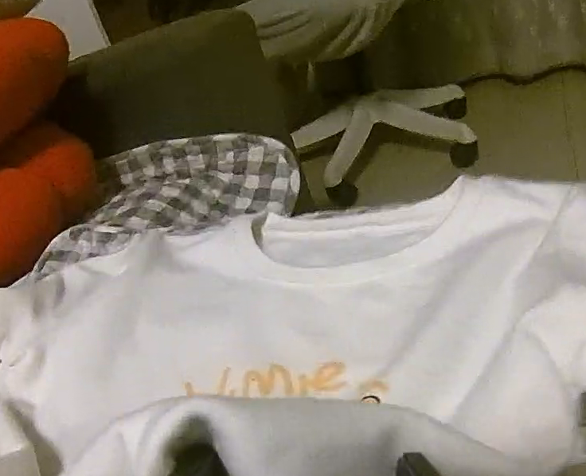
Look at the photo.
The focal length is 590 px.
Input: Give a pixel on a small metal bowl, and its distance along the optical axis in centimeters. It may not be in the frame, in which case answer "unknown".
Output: unknown
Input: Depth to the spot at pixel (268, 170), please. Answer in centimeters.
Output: about 58.3 centimeters
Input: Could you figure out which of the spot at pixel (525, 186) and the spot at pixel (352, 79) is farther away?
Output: the spot at pixel (352, 79)
